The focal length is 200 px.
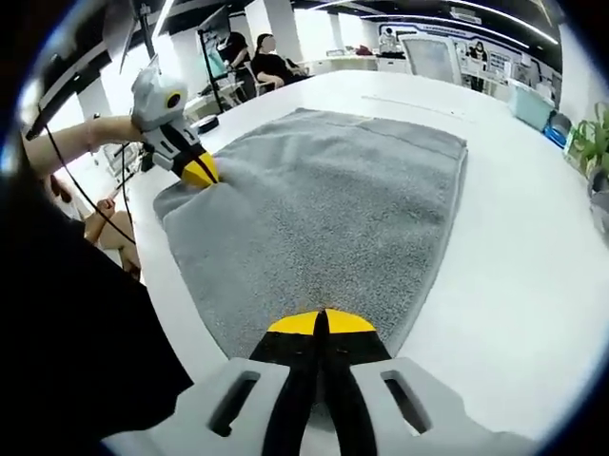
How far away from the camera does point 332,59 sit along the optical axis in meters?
2.392

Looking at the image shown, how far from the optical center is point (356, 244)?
0.150m

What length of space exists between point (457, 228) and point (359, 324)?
0.124 metres

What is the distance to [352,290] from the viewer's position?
0.418 ft

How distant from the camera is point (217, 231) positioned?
18.6 cm

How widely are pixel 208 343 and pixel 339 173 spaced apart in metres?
0.202

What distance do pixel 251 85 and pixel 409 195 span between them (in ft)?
7.872

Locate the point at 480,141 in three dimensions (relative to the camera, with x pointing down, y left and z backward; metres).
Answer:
(-0.139, -0.284, -0.241)

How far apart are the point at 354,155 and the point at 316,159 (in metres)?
0.046

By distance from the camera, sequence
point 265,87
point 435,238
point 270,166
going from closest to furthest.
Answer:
point 435,238, point 270,166, point 265,87

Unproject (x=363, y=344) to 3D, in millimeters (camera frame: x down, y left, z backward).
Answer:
(50, -19, -69)

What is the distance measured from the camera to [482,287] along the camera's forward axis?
0.107m

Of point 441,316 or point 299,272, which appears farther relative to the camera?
point 299,272

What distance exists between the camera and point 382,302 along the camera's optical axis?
11.8 cm

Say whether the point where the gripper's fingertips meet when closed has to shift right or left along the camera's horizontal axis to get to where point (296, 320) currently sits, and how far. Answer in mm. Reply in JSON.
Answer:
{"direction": "left", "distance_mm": 22}

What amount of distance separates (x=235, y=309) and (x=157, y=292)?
10.5 cm

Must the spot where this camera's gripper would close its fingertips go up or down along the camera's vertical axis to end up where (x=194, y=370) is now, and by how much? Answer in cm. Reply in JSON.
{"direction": "down", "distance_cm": 5.9}

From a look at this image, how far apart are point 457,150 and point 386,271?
0.727 ft

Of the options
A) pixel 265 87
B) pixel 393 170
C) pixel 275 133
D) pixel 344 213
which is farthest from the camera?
pixel 265 87

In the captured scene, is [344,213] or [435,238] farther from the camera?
[344,213]

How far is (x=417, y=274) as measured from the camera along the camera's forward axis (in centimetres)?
12.6

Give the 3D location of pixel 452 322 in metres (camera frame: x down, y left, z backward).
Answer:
(0.068, -0.091, -0.098)

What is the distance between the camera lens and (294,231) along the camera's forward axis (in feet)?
0.553

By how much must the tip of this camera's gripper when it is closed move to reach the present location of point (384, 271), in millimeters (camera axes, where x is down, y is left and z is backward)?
(-20, -37, -5)

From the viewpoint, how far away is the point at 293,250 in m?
0.157

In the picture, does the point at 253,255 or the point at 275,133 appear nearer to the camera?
the point at 253,255

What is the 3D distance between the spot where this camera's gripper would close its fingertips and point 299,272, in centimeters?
3.4
